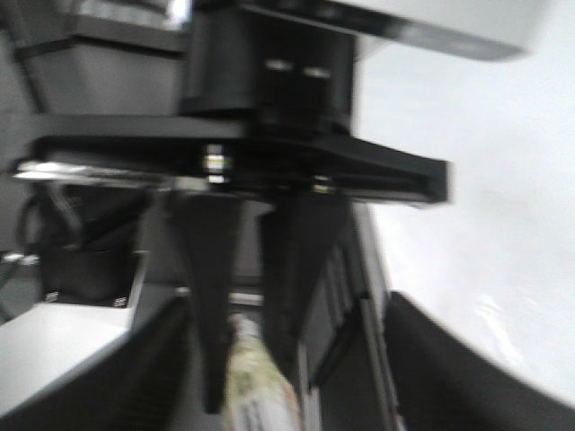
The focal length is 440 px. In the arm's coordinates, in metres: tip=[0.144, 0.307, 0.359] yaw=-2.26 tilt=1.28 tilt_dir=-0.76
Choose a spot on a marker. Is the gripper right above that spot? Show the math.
Marker: pixel (256, 387)
Where the gripper would land: (281, 357)
Offset right in the image ≈ -0.007 m
Offset up in the image ≈ -0.011 m
Image right, in the arm's axes = (cos(yaw), sin(yaw)) = (cos(-2.26), sin(-2.26)) = (-0.636, -0.772)
Image up, in the arm's axes = (-sin(yaw), cos(yaw)) = (0.772, -0.636)
Move = offset right · image right + offset up · image up = -0.007 · (-0.636, -0.772) + (-0.011) · (0.772, -0.636) = (-0.004, 0.012) m
Goal = tip + move = (0.144, 0.307) + (-0.004, 0.012) = (0.140, 0.319) m
Length of the move = √((-0.004)² + 0.012²) = 0.013 m
Lined up (within 0.02 m)? 0.013 < 0.02, so yes
